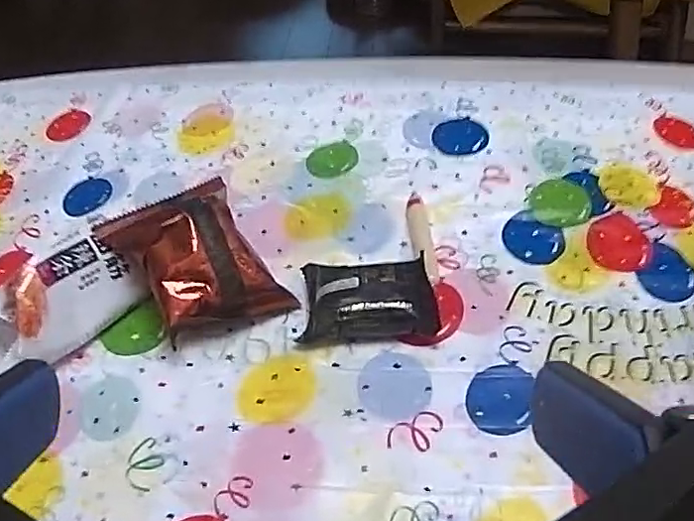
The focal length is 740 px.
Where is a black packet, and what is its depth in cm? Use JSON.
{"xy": [365, 305], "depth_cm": 38.9}
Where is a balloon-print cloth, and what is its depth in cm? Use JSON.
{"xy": [315, 473], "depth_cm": 33.2}
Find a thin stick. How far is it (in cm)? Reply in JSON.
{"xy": [419, 230], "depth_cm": 45.6}
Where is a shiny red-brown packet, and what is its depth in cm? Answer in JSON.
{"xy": [196, 260], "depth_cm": 39.9}
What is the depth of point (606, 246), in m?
0.437
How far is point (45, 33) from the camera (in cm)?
263.1
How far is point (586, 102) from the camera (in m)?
0.570
